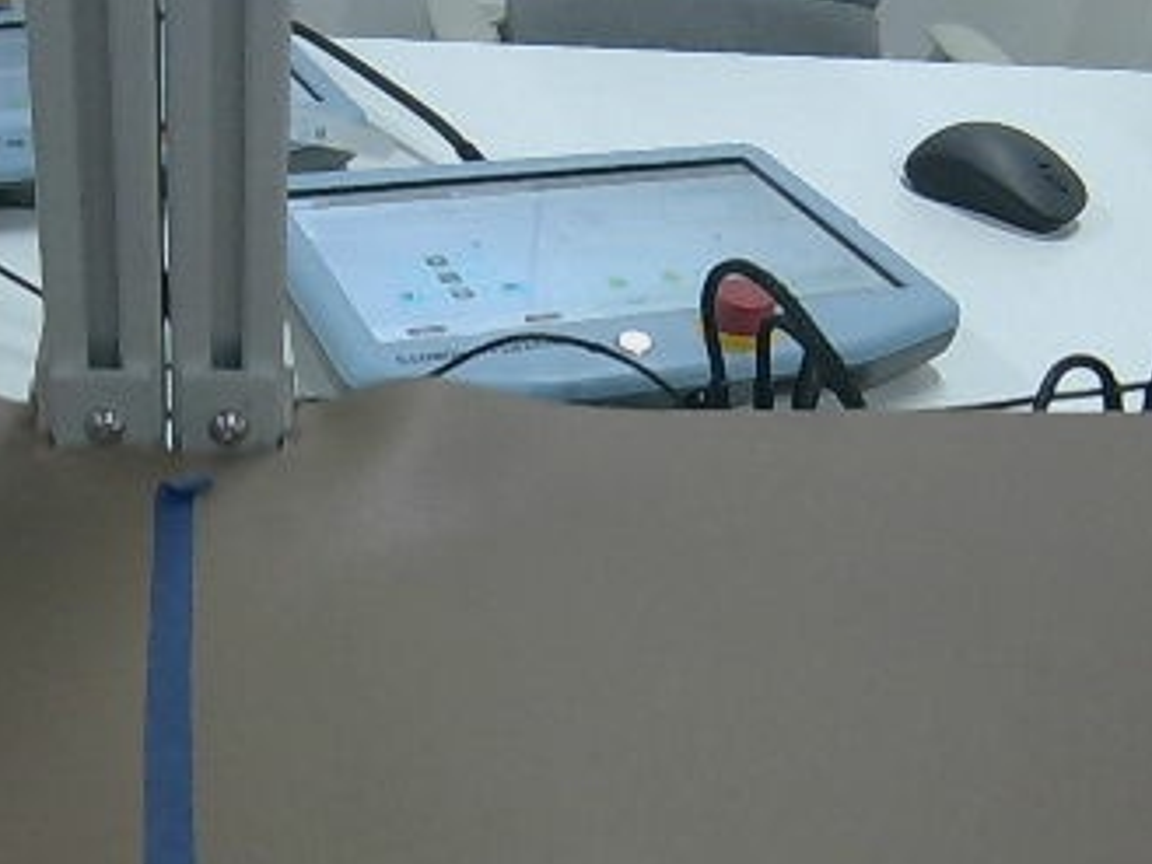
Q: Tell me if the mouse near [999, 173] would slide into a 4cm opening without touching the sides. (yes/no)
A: No
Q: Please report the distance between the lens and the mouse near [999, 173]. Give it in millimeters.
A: 855mm
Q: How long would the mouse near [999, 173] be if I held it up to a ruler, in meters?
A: 0.093m
